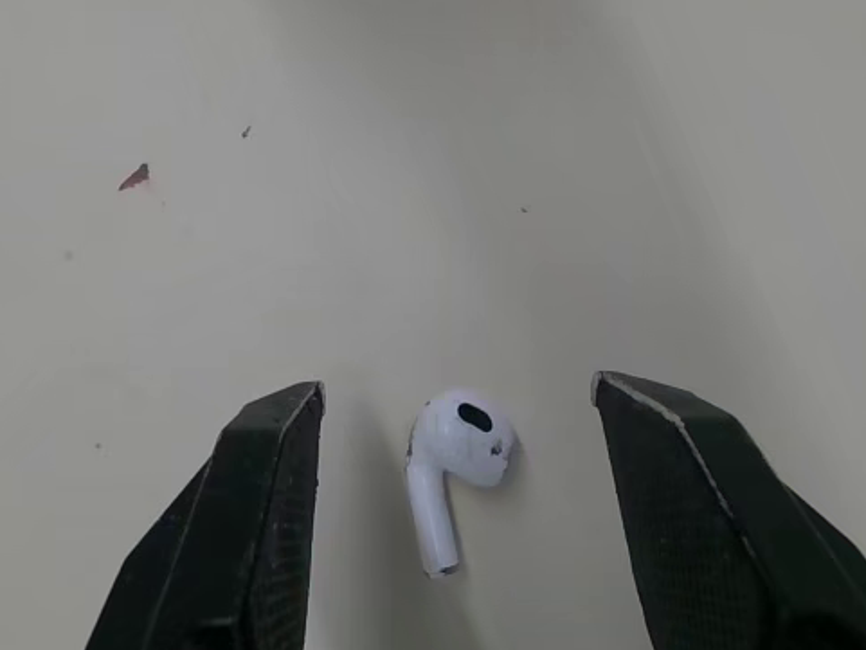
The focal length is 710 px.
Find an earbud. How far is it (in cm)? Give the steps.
Pixel: (460, 445)
Opposite edges: (417, 531), (484, 399)
Size in pixels = sqrt((484 - 417)^2 + (531 - 399)^2) = 148 px
True size ≈ 2.3 cm
Depth = focal length * true size / size in pixels = 710 * 2.3 / 148 = 11.0 cm
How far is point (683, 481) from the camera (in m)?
0.074
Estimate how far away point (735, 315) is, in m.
0.122
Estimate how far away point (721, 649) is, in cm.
6.7
